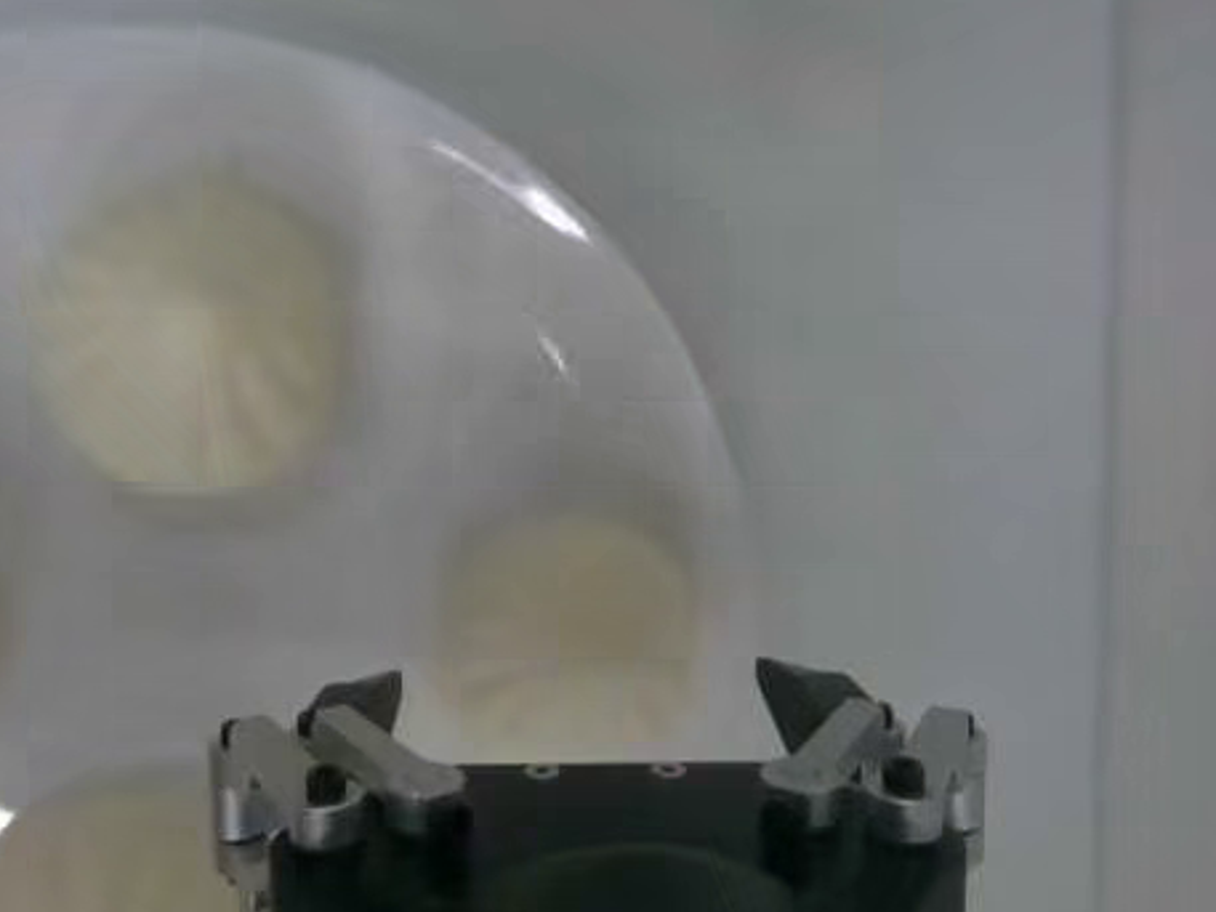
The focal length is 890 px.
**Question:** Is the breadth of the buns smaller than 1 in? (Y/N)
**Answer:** N

